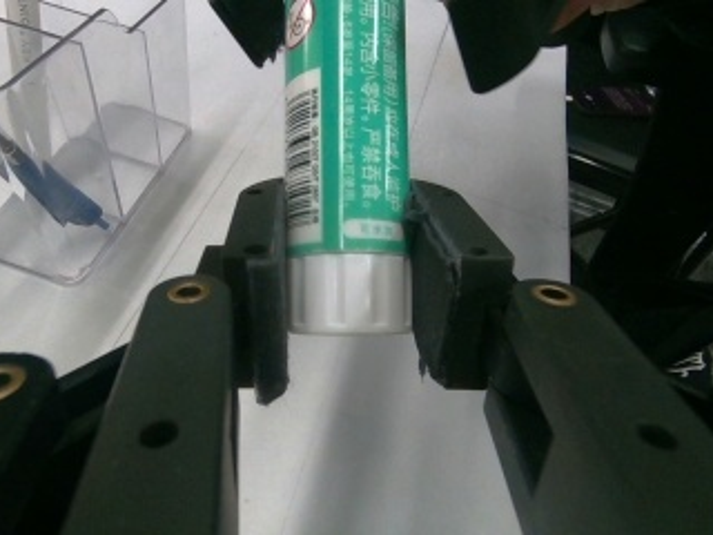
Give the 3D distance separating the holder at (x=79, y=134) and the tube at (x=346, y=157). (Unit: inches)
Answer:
The segment joining the holder at (x=79, y=134) and the tube at (x=346, y=157) has a length of 5.4 in.
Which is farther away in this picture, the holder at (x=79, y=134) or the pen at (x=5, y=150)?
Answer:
Of the holder at (x=79, y=134) and the pen at (x=5, y=150), the more distant from the viewpoint is the holder.
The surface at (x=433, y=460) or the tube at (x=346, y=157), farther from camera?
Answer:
Checking the surface at (x=433, y=460) against the tube at (x=346, y=157), the farther from the camera turns out to be the surface at (x=433, y=460).
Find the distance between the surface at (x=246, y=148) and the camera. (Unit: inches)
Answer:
The surface at (x=246, y=148) appears at a camera distance of 11.3 in.
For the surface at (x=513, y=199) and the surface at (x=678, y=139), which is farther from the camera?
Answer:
When the surface at (x=513, y=199) and the surface at (x=678, y=139) are compared by camera distance, the farther is the surface at (x=678, y=139).
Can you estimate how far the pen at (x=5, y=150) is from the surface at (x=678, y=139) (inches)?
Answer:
The surface at (x=678, y=139) and the pen at (x=5, y=150) are 17.1 in apart.
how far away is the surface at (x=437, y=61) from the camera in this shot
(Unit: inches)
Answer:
Seen from the camera, the surface at (x=437, y=61) lies at a depth of 15.4 in.
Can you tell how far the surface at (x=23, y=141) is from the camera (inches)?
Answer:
The surface at (x=23, y=141) has a depth from the camera of 5.9 in.
